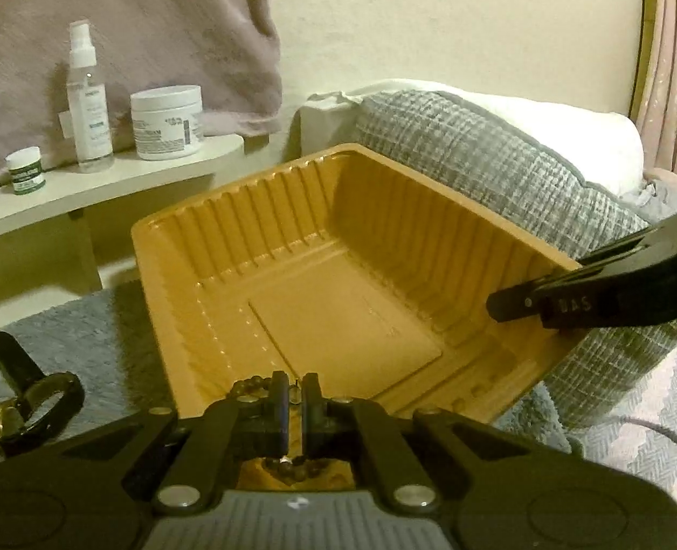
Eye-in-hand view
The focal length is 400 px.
Measured in 3D, the distance from the point at column 236, row 123 to the point at column 449, row 151 is 20.4 cm.
The distance from the camera to the point at column 373, row 519 is 5.4 cm.
Seen from the camera, the point at column 449, row 151 lies at a depth of 30.7 cm.
The range from the camera to the point at column 236, row 123 is 36.7 cm.
From where the picture was taken, the point at column 414, row 221 is about 28.2 cm away.
